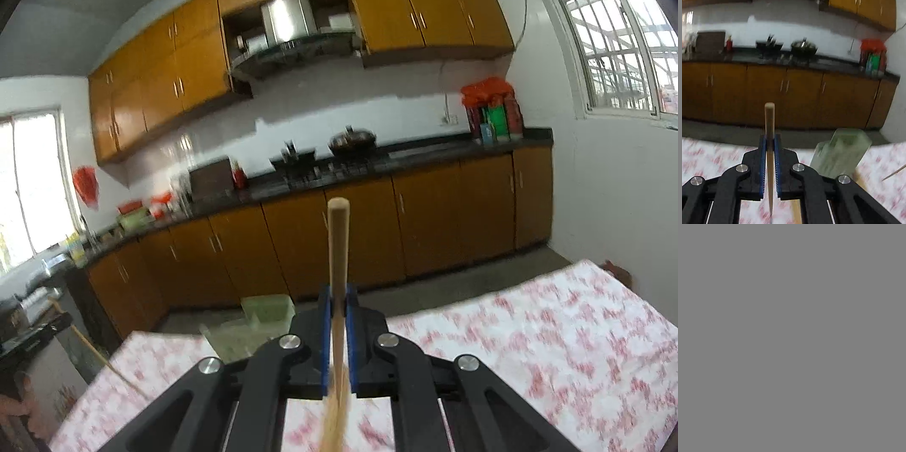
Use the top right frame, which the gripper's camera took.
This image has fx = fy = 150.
1. Of the spot at (x=707, y=146) and the spot at (x=703, y=86), which has the smaller depth? Answer in a sentence.
The spot at (x=707, y=146) is closer.
2. Is the spot at (x=785, y=73) nearer the camera than the spot at (x=763, y=23) is? Answer yes or no.
yes
3. Less than 8 ft between the lens and the spot at (x=795, y=61)? Answer yes or no.
yes
4. From this vantage point, how far off is the spot at (x=828, y=48) (feet)? Answer in a sentence.
That's 6.2 ft.
5. How far does the camera sit from the spot at (x=818, y=125) (feet)? Tell me briefly.
5.7 ft or so.
6. What distance is there between the spot at (x=785, y=73) and the spot at (x=795, y=61) (feet)? Tell me briefly.
Roughly 0.6 ft in a straight line.
